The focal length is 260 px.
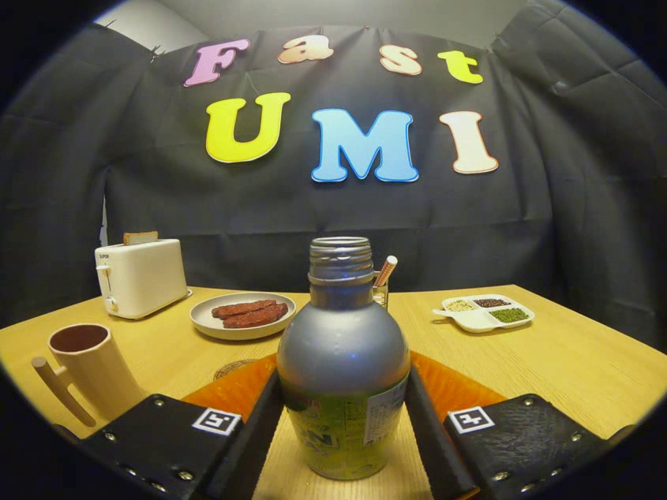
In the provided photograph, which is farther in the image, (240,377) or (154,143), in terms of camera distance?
(154,143)

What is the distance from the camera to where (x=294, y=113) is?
0.78 metres

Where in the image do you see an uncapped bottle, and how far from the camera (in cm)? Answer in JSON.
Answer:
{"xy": [342, 375], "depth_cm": 9.1}

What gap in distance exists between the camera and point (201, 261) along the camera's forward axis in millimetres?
799

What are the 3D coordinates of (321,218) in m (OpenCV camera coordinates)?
(-0.037, -0.109, 0.783)

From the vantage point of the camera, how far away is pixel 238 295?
51.7 cm

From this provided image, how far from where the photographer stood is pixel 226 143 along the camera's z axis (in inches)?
31.02

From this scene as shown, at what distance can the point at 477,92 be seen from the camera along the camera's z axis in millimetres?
726

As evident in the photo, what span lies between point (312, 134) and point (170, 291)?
2.231ft

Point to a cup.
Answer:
[88,364]

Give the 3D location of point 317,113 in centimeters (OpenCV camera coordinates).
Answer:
(-6.0, -53.3, 77.2)

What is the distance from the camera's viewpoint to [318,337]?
0.327 feet

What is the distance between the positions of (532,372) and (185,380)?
408mm

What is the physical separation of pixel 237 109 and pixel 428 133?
69.6cm

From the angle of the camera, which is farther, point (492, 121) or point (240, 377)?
point (492, 121)

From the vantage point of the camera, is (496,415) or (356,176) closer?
(496,415)

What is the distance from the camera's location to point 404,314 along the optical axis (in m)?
0.47

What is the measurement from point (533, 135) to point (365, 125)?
62.7 centimetres

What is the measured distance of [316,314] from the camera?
108mm
